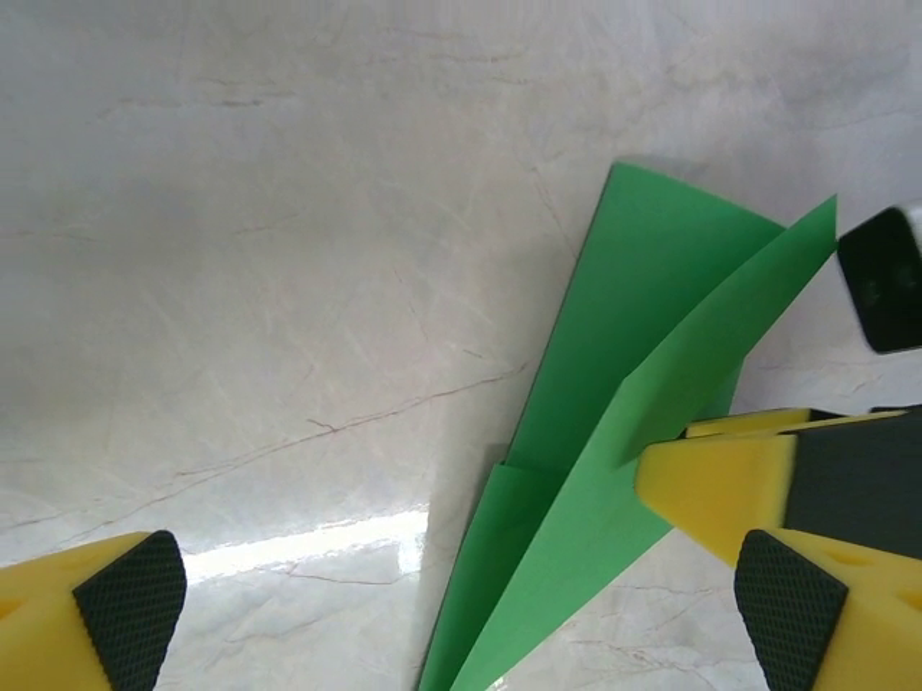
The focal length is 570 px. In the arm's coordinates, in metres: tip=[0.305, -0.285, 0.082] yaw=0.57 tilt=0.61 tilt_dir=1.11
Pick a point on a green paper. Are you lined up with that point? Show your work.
Green paper: pixel (634, 303)
Where the gripper would land if lowered vertically: (329, 450)
Offset right in the image ≈ 0.099 m
Offset up in the image ≈ 0.035 m
Image right, in the arm's axes = (cos(yaw), sin(yaw)) = (cos(0.57), sin(0.57)) = (0.842, 0.540)
Image up, in the arm's axes = (-sin(yaw), cos(yaw)) = (-0.540, 0.842)
Move = offset right * image right + offset up * image up = 0.099 * (0.842, 0.540) + 0.035 * (-0.540, 0.842) = (0.064, 0.083) m
Goal = tip + move = (0.305, -0.285) + (0.064, 0.083) = (0.369, -0.202) m
Length of the move = sqrt(0.064^2 + 0.083^2) = 0.105 m
Lined up (within 0.02 m)? 0.105 >= 0.02, so no
